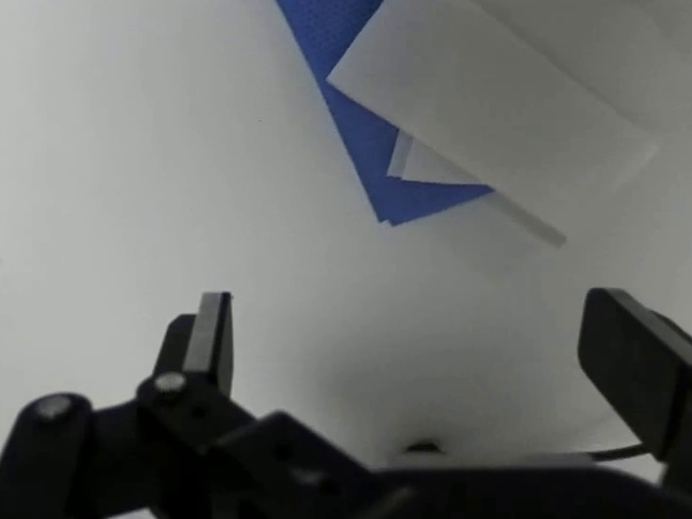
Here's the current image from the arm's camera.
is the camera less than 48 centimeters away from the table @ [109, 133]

yes

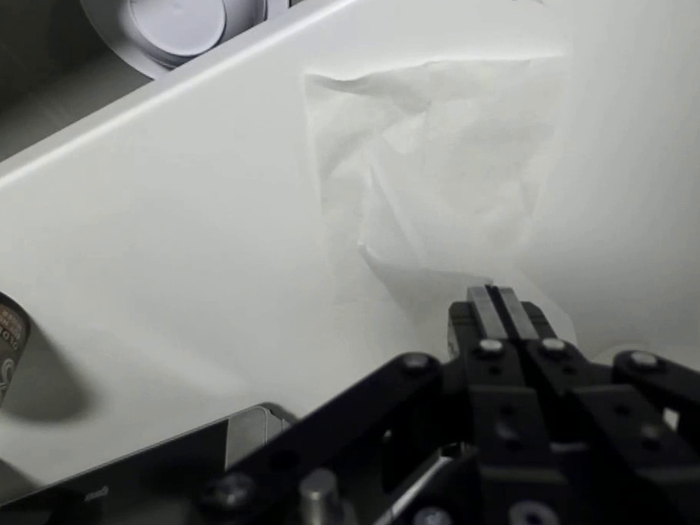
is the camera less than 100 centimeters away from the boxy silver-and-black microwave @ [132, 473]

yes

